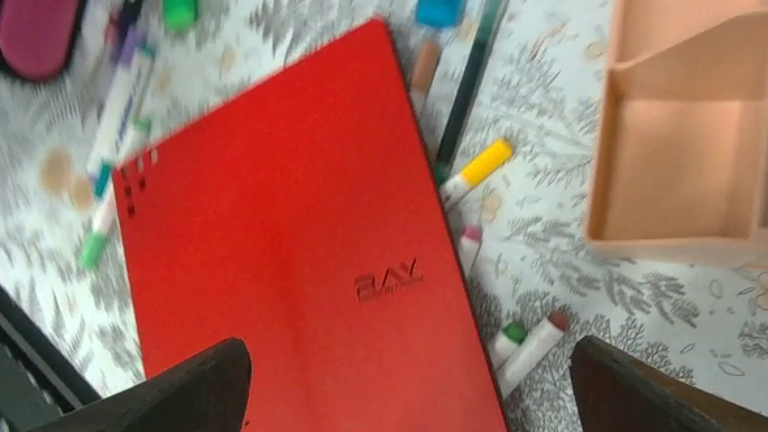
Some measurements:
To line the gripper up with the red folder at <290, 244>, it needs to move 7.4 cm to the left.
The fingertips would draw even with the red folder at <290, 244> after a forward move of 15.5 cm.
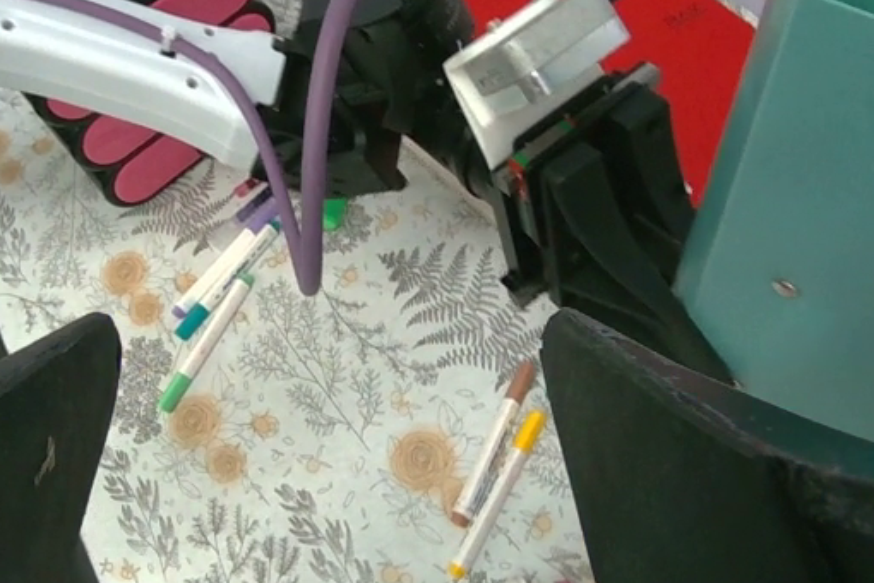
To line the gripper up with the thin teal folder at <864, 283>, it needs to move 14.6 cm to the right.
The fingertips would draw even with the thin teal folder at <864, 283> after a forward move of 3.7 cm.
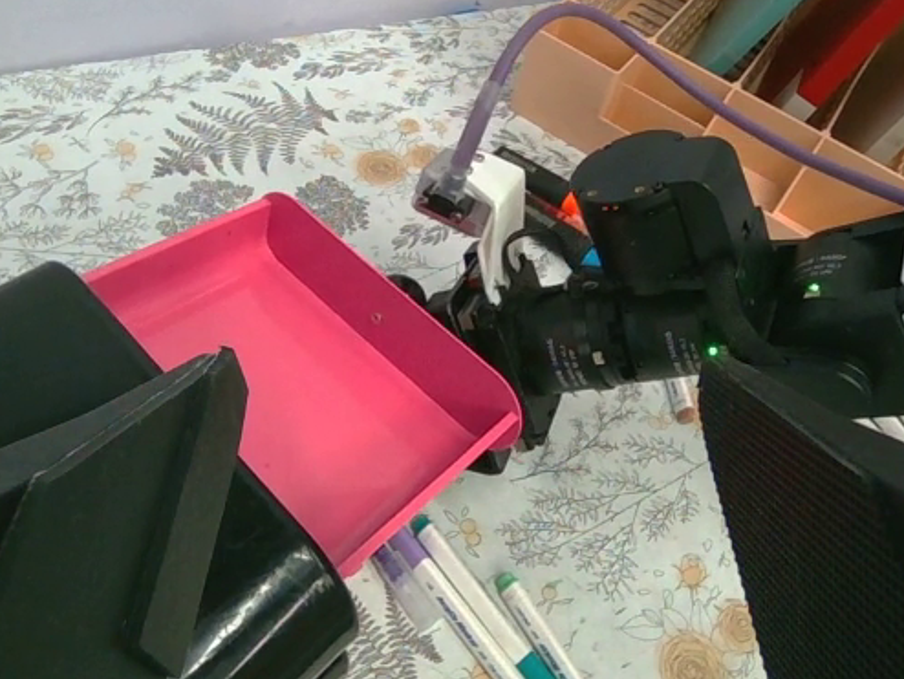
To line the gripper up with the marker at <546, 643>, it needs to move 3.9 cm to the right.
The fingertips would draw even with the pink container at <379, 405> after a forward move of 11.4 cm.
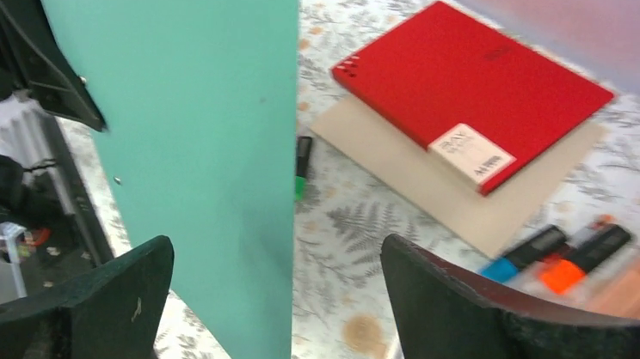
To line the gripper up with the thin teal folder at <182, 51>, it needs to move 3.8 cm to the left.
The fingertips would draw even with the thin teal folder at <182, 51> after a forward move of 5.8 cm.
